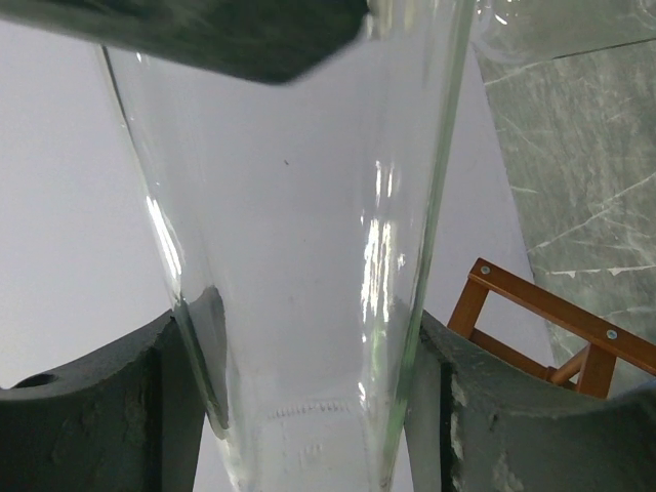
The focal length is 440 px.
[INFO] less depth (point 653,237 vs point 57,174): Point 653,237
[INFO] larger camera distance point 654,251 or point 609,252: Point 609,252
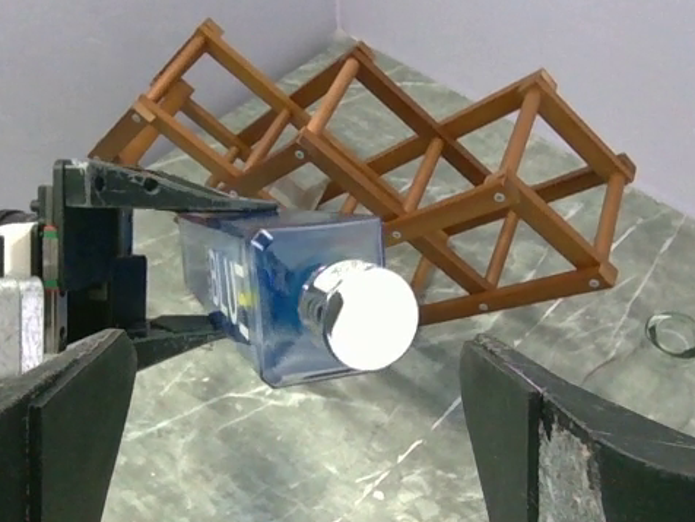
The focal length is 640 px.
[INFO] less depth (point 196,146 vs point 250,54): Point 196,146
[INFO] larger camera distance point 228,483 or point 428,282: Point 428,282
